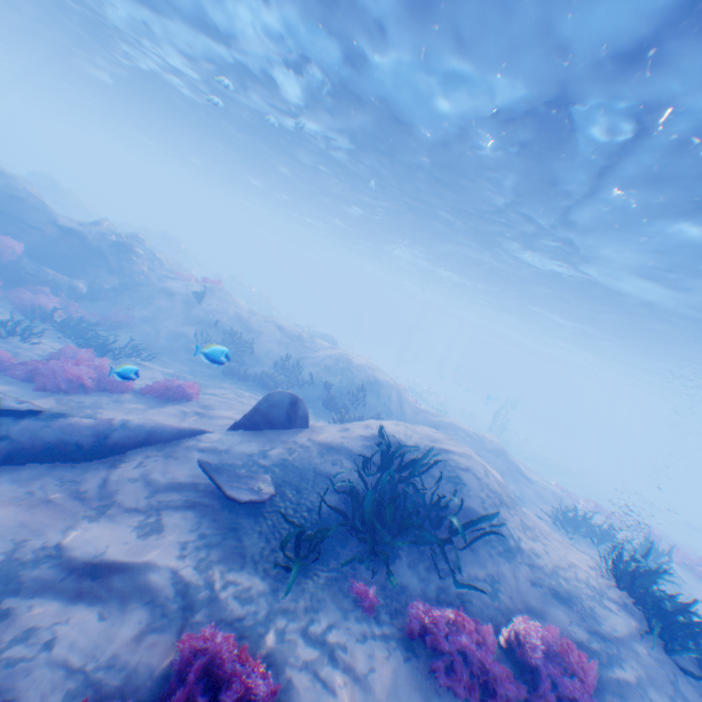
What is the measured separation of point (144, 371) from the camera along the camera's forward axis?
43.3ft

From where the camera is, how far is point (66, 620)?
160 inches

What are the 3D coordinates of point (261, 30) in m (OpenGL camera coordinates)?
(-3.13, 11.24, -12.70)

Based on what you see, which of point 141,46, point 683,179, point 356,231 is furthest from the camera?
point 356,231

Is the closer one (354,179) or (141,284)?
(141,284)

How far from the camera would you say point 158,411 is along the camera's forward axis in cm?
913

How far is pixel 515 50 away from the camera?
898cm

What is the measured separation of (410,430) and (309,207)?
106 ft

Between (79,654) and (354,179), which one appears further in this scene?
(354,179)

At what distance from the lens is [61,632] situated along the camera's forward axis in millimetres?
3946

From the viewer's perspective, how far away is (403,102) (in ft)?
42.8

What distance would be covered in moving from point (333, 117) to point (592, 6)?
1135cm

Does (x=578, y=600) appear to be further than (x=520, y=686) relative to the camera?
Yes

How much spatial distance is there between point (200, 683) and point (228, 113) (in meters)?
26.0

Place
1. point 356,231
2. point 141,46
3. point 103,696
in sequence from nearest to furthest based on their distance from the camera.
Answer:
point 103,696
point 141,46
point 356,231

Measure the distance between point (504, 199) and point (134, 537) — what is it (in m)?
18.0

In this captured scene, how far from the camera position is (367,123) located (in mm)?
15587

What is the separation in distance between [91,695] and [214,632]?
109 cm

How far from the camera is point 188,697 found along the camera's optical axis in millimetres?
3388

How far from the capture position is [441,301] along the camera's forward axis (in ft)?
198

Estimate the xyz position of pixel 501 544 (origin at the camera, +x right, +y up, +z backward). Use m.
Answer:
(2.79, -3.59, -6.85)

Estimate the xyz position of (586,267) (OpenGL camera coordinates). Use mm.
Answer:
(12852, 4573, -19898)

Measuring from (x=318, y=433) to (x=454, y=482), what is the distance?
316 cm
